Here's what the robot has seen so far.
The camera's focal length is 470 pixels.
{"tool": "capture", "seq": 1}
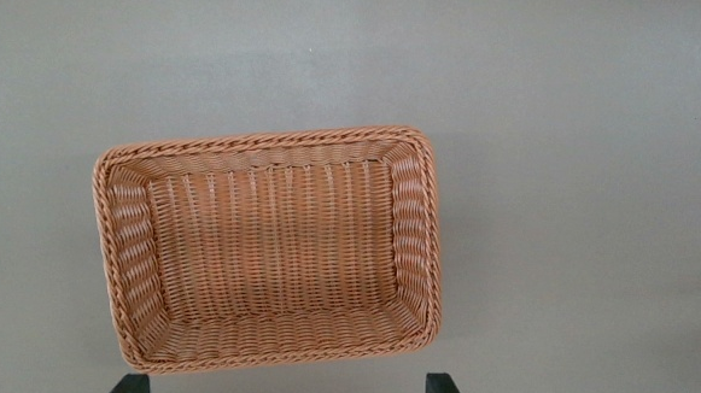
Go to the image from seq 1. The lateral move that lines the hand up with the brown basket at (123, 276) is 19.2 cm to the left.
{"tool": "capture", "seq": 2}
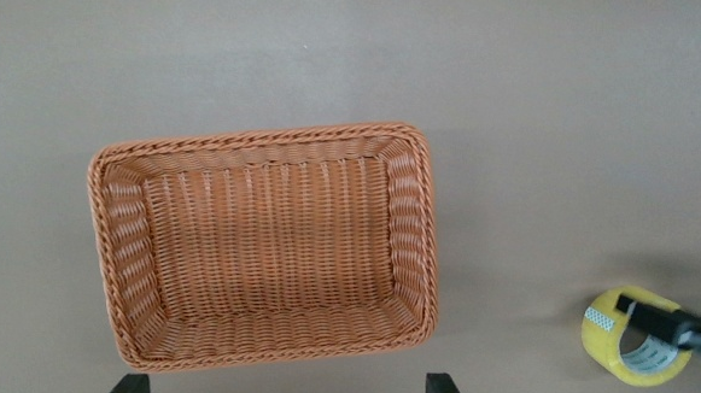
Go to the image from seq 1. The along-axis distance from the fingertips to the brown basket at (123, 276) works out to 31.4 cm.
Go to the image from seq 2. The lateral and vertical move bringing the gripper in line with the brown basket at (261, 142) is 4.7 cm to the left and 10.0 cm up.
